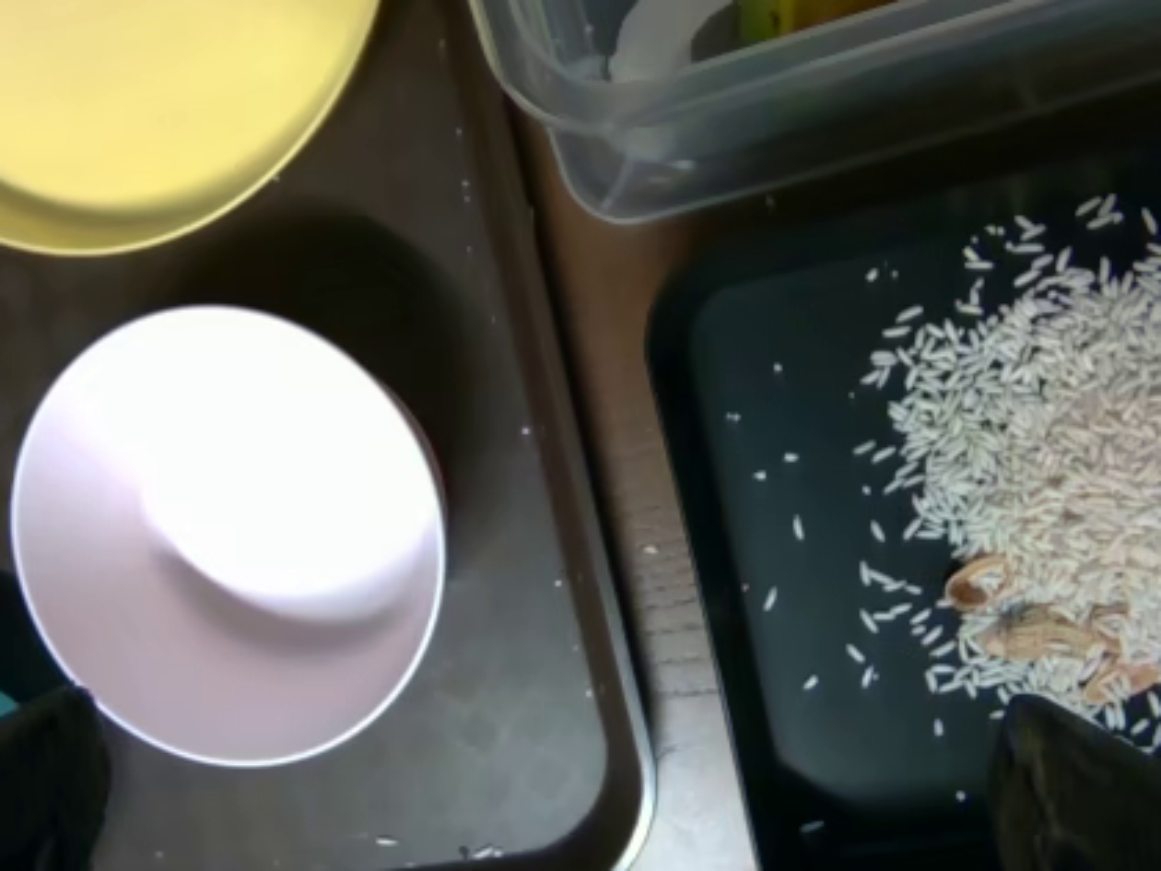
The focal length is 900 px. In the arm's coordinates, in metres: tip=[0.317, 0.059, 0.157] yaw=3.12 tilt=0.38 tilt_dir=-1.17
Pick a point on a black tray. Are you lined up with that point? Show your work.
Black tray: at (880, 861)
Where the gripper would land: (631, 518)
Offset right in the image ~ 0.072 m
Offset up in the image ~ -0.097 m
Image right, in the arm's axes = (cos(yaw), sin(yaw)) = (cos(3.12), sin(3.12)) = (-1.000, 0.022)
Image up, in the arm's axes = (-sin(yaw), cos(yaw)) = (-0.022, -1.000)
Move = offset right * image right + offset up * image up = 0.072 * (-1.000, 0.022) + (-0.097) * (-0.022, -1.000) = (-0.070, 0.099) m
Target = tip + move = (0.317, 0.059) + (-0.070, 0.099) = (0.247, 0.158) m
Distance to move = sqrt((-0.070)**2 + 0.099**2) = 0.121 m
Lined up (within 0.02 m)? 0.121 >= 0.02, so no
